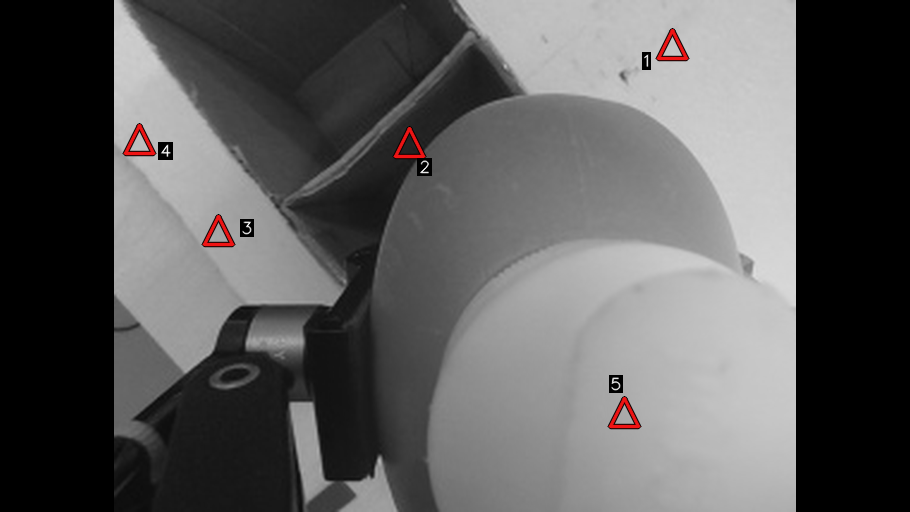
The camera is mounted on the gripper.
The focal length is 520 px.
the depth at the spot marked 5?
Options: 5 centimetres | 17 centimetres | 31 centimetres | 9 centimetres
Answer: 5 centimetres
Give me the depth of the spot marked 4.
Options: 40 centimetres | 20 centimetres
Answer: 40 centimetres
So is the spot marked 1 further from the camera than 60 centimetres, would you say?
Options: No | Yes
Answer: No
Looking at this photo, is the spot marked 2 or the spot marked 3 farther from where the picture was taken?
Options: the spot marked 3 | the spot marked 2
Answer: the spot marked 3
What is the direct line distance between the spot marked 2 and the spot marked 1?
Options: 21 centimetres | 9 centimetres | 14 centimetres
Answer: 21 centimetres
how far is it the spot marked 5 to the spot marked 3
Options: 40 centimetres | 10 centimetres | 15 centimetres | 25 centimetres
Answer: 40 centimetres
